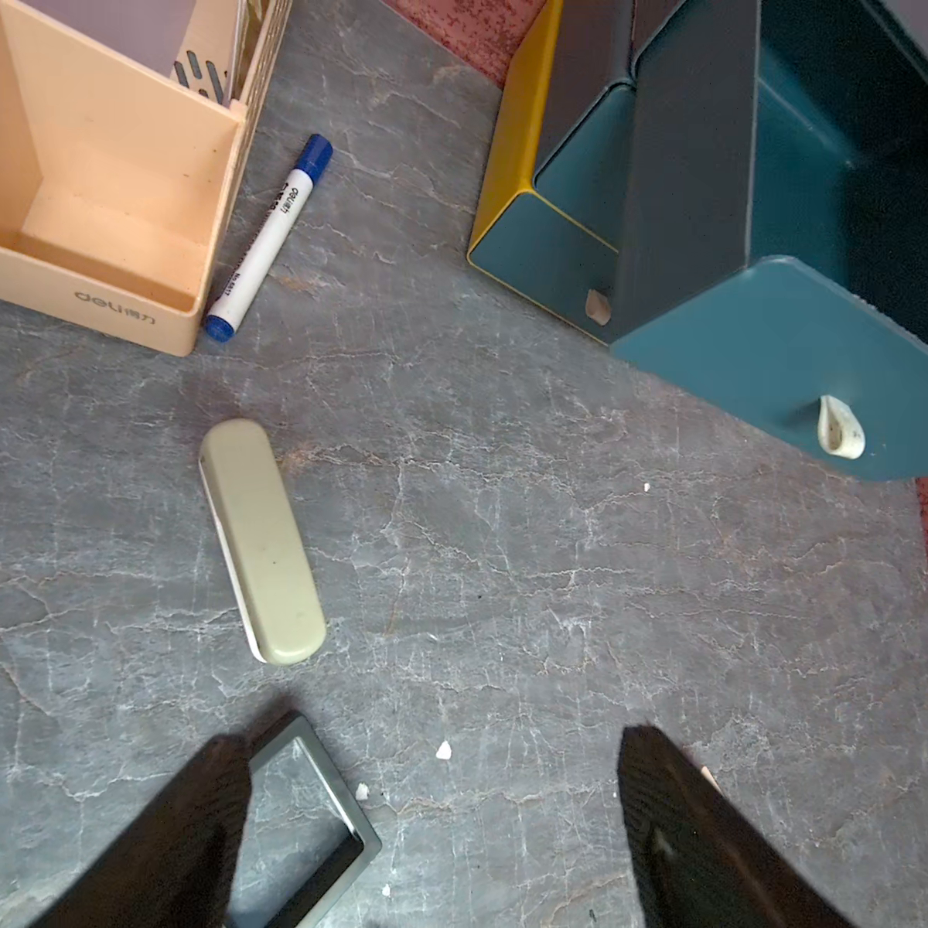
Question: I'm aiming for the grey-green eraser-like block: left or right from here?
Answer: left

Question: What forward distance along the gripper's pointing direction separates the fingertips from the grey-green eraser-like block?
Answer: 12.0 cm

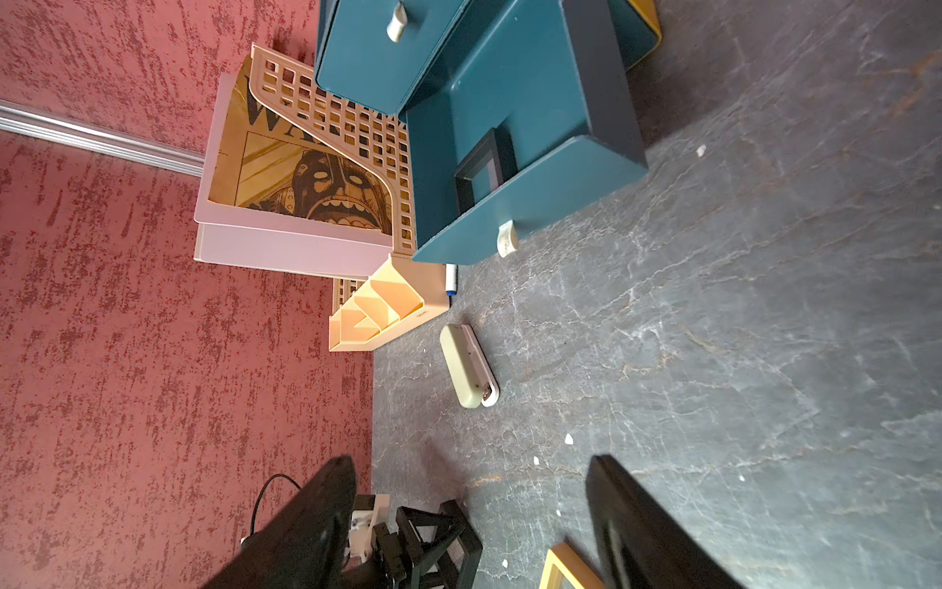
Question: I'm aiming for the drawer located at column 371, row 70: left or right from here?
Answer: left

Question: What forward distance along the gripper's pointing direction separates the fingertips from the drawer located at column 371, row 70?
Answer: 26.2 cm

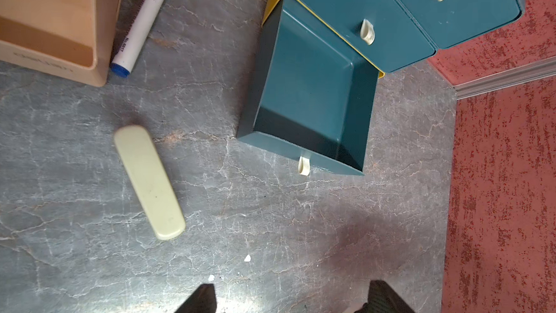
Question: I'm aiming for the drawer located at column 346, row 2: left or right from here?
Answer: right

Question: What forward distance along the gripper's pointing direction separates the fingertips from the drawer located at column 346, row 2?
Answer: 22.6 cm

